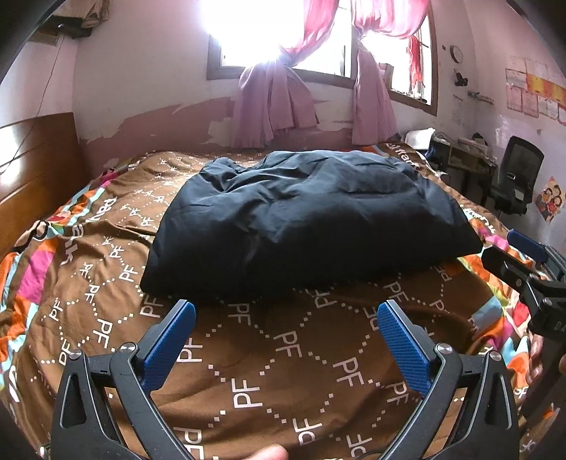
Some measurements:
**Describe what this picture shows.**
A dark, puffy garment lies on a bed with a brown patterned cover in a room with a bright window, with black and blue gripper jaws in the foreground.

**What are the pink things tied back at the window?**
Curtains

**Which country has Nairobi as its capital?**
Kenya

**Depth of the point at (254, 415) from the viewer? (in cm)**
13.6

**Looking at this photo, what's the depth of the brown patterned bedspread at (283, 372)? (in cm)**
17.5

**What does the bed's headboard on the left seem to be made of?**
It seems to be made of polished brown wood.

**Quick check: how far is the dark blue garment at (304, 216) from the brown patterned bedspread at (283, 372)? (in cm)**
16.0

**what depth is the dark blue garment at (304, 216) at
(in cm)**
23.2

